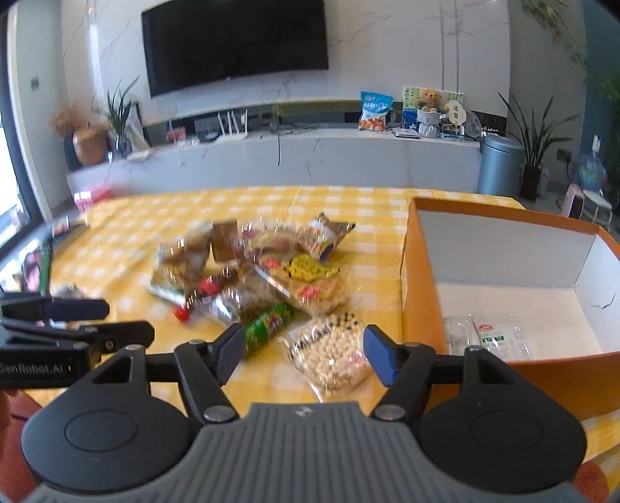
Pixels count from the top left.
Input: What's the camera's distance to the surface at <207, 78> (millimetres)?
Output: 1464 millimetres
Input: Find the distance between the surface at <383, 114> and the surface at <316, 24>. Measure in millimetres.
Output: 667 millimetres
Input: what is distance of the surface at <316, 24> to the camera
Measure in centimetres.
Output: 121.0 centimetres
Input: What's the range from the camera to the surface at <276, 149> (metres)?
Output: 1.544 metres
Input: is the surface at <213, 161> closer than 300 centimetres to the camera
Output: yes
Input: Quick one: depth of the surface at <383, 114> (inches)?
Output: 59.8 inches
